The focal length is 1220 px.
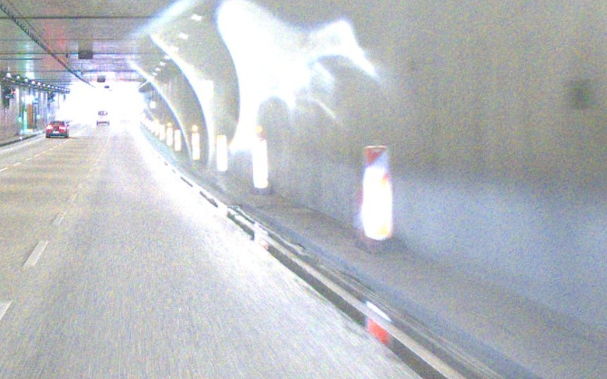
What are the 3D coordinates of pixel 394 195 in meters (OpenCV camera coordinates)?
(1.11, 0.07, 15.50)

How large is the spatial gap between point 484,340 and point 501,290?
8.36 ft

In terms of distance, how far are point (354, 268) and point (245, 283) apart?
1276mm

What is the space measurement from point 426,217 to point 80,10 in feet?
88.0

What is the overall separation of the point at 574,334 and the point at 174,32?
39.8m

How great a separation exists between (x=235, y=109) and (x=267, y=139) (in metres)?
9.50

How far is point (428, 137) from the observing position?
13.9m

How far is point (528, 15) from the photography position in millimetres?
10428

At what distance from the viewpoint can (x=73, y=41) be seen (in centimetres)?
5316

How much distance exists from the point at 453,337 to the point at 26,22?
35.8 metres

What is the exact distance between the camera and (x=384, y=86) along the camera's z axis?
1594 cm

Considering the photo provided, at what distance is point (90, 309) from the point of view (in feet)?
34.3

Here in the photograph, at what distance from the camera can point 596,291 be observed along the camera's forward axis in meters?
9.06

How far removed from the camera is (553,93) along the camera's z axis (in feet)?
32.6

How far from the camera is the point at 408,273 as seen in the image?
12.7m

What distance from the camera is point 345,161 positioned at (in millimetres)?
18654

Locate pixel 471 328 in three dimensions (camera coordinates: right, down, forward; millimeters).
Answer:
(1199, 959, 9131)

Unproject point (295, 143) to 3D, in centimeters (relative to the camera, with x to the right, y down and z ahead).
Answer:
(-15, -87, 2415)
